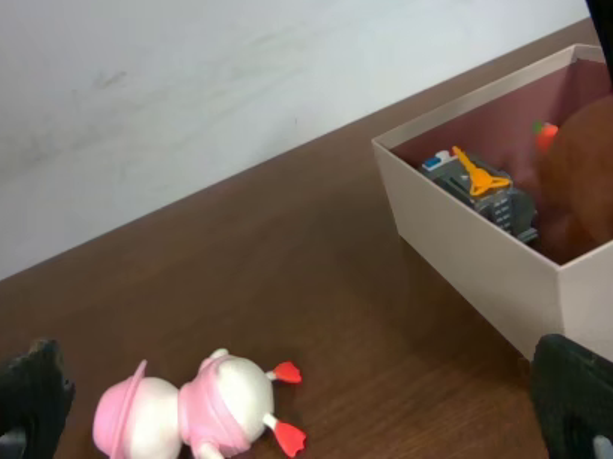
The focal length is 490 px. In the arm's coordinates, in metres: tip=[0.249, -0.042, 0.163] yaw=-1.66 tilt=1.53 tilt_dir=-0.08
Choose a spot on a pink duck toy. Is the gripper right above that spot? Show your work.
Pink duck toy: at (211, 416)
Going straight down, the gripper lands: below the image
Offset right in the image ≈ -0.102 m
Offset up in the image ≈ 0.109 m
Image right, in the arm's axes = (cos(yaw), sin(yaw)) = (cos(-1.66), sin(-1.66)) = (-0.089, -0.996)
Image up, in the arm's axes = (-sin(yaw), cos(yaw)) = (0.996, -0.089)
Move = offset right × image right + offset up × image up = -0.102 × (-0.089, -0.996) + 0.109 × (0.996, -0.089) = (0.118, 0.092) m
New position = tip + move = (0.249, -0.042) + (0.118, 0.092) = (0.367, 0.050) m
Length of the move = √(0.118² + 0.092²) = 0.150 m
Lined up (within 0.02 m)? 0.150 ≥ 0.02, so no
